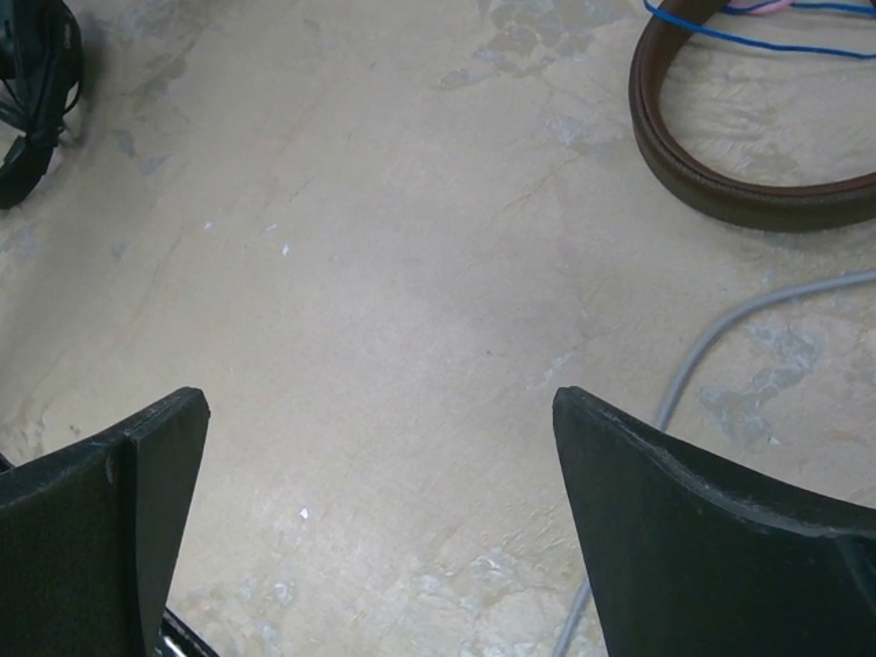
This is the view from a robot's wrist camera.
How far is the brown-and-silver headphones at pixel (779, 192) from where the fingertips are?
My estimate: 21.2 cm.
